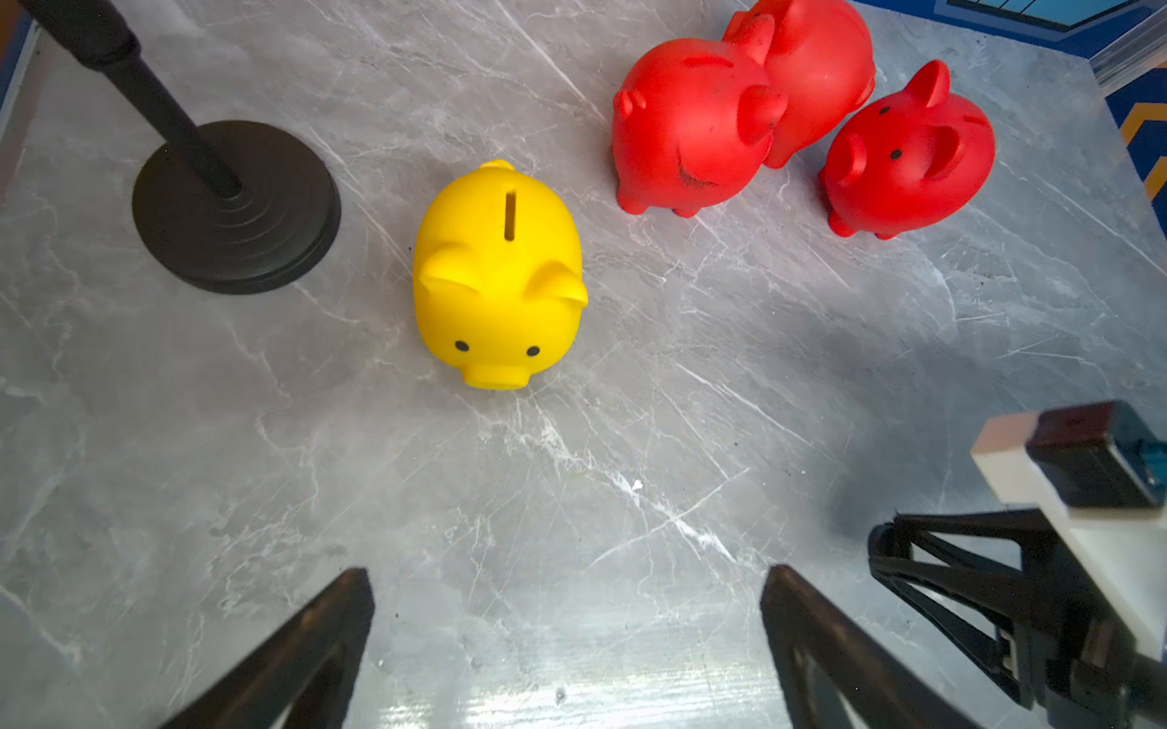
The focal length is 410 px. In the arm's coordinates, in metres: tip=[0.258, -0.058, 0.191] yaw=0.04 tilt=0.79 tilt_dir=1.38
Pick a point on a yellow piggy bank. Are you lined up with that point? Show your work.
Yellow piggy bank: pixel (499, 277)
Where the gripper would land if it went straight down: (510, 528)
Error right in the picture ≈ -0.017 m
Error up in the picture ≈ 0.113 m
Picture right, in the arm's axes = (cos(yaw), sin(yaw)) = (cos(0.04), sin(0.04)) = (0.999, 0.040)
Picture up, in the arm's axes = (-sin(yaw), cos(yaw)) = (-0.040, 0.999)
Move = error right * picture right + error up * picture up = -0.017 * (0.999, 0.040) + 0.113 * (-0.040, 0.999) = (-0.022, 0.112) m
New position = tip + move = (0.258, -0.058) + (-0.022, 0.112) = (0.236, 0.054) m
Distance to move = sqrt((-0.022)^2 + 0.112^2) = 0.114 m
Lined up (within 0.02 m)? 0.114 >= 0.02, so no
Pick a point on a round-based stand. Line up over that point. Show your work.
Round-based stand: pixel (238, 208)
Where the gripper would land if it went straight down: (510, 528)
Error right in the picture ≈ -0.177 m
Error up in the picture ≈ 0.181 m
Picture right, in the arm's axes = (cos(yaw), sin(yaw)) = (cos(0.04), sin(0.04)) = (0.999, 0.040)
Picture up, in the arm's axes = (-sin(yaw), cos(yaw)) = (-0.040, 0.999)
Move = error right * picture right + error up * picture up = -0.177 * (0.999, 0.040) + 0.181 * (-0.040, 0.999) = (-0.184, 0.174) m
New position = tip + move = (0.258, -0.058) + (-0.184, 0.174) = (0.074, 0.116) m
Distance to move = sqrt((-0.184)^2 + 0.174^2) = 0.253 m
Lined up already (within 0.02 m)? 0.253 >= 0.02, so no
